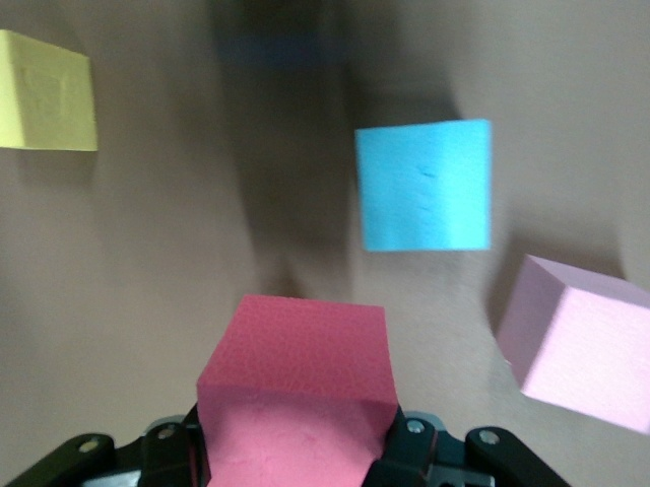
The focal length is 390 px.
The yellow cube located at (46, 83) appears at a camera distance of 23.7 centimeters.
From the viewpoint of this photo, the blue block located at (423, 172) is 18.5 centimeters away.
The breadth of the blue block located at (423, 172) is about 6.0 centimeters.
